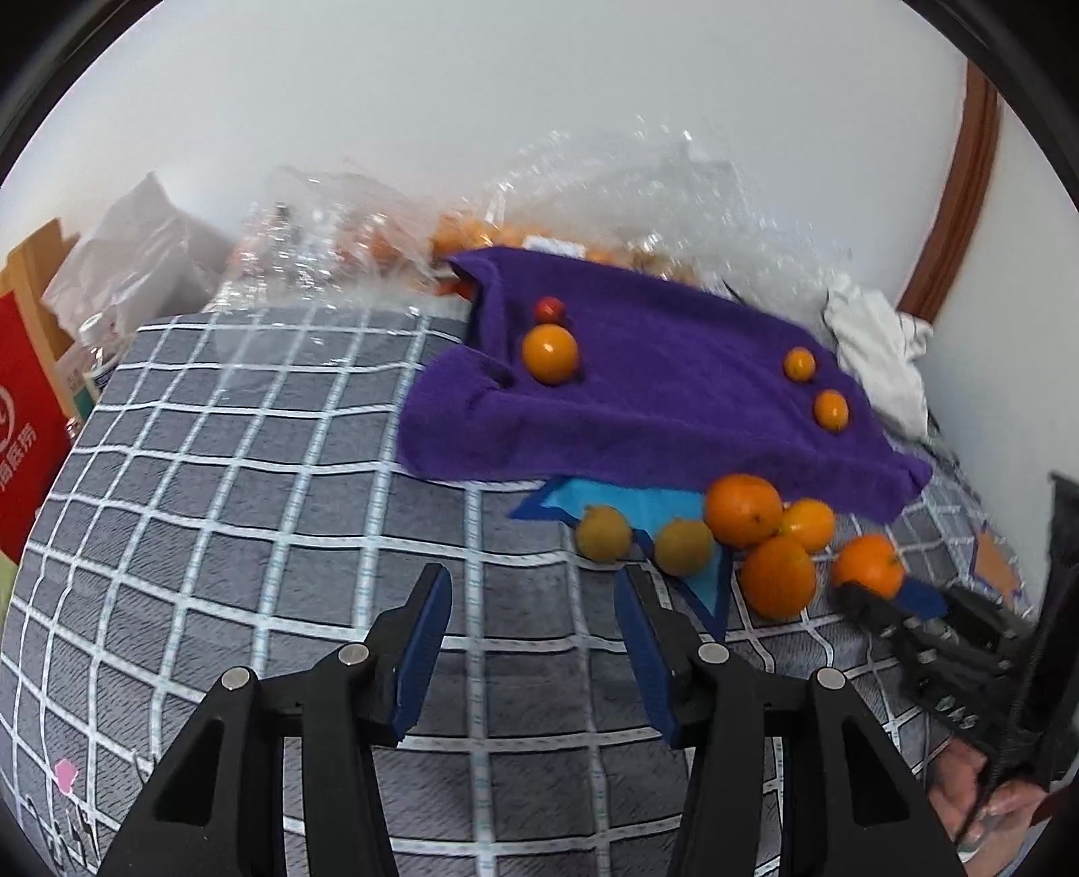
gripper aperture needed for the small orange at pixel (x=548, y=348)? Reply in plain English. Answer: 33 mm, roughly.
Report the depth value at the dull yellow-green fruit at pixel (x=683, y=543). Reply in plain English. Answer: 168 mm from the camera.
i need the depth for the purple towel at pixel (x=680, y=397)
Reply in plain English. Answer: The camera is 263 mm from the purple towel at pixel (x=680, y=397).
Guess how far the small orange at pixel (x=548, y=348) is from the lens. Reply in plain English. Answer: The camera is 230 mm from the small orange at pixel (x=548, y=348).
